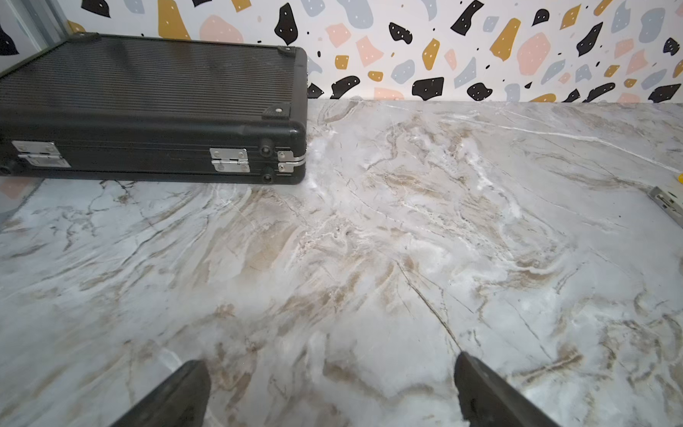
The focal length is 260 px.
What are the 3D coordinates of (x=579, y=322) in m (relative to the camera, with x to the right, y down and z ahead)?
(0.181, 0.078, 0.201)

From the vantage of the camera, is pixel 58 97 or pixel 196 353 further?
pixel 58 97

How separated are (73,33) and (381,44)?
16.31 inches

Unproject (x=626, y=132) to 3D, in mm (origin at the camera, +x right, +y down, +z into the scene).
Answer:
(435, -116, 418)

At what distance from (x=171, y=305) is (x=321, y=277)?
0.355 ft

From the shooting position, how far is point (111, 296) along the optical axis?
17.5 cm

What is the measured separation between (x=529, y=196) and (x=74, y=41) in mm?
575

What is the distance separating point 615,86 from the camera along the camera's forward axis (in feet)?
1.66

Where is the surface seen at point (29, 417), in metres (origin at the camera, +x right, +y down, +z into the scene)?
(-0.169, 0.104, 0.129)

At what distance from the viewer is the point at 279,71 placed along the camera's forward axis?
12.26 inches

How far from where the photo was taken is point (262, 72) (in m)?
0.31

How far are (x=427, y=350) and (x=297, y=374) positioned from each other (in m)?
0.09

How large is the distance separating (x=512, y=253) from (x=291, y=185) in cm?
21.7

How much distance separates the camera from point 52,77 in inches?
10.06

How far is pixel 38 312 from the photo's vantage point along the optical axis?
16.3cm

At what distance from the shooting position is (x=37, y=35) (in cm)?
32.7

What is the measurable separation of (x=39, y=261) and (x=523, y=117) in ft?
1.92

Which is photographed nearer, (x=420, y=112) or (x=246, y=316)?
(x=246, y=316)

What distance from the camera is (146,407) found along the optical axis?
2.62 inches

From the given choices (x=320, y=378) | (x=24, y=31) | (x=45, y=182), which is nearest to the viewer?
(x=320, y=378)

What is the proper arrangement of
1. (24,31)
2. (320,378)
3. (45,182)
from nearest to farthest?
1. (320,378)
2. (45,182)
3. (24,31)

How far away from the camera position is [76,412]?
0.436 feet
